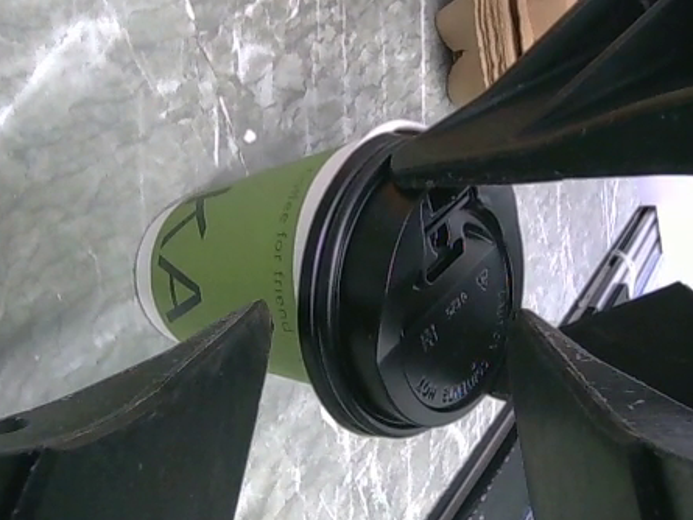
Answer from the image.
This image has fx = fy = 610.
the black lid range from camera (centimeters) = 15.8
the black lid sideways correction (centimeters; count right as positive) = 0.6
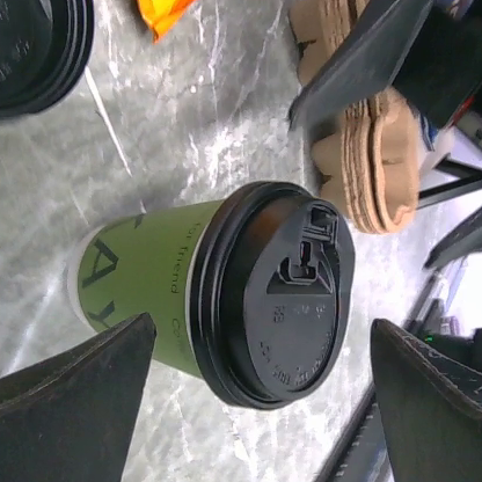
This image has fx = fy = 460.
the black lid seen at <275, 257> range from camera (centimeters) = 15.5
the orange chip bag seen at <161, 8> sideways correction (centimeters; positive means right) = -5.7
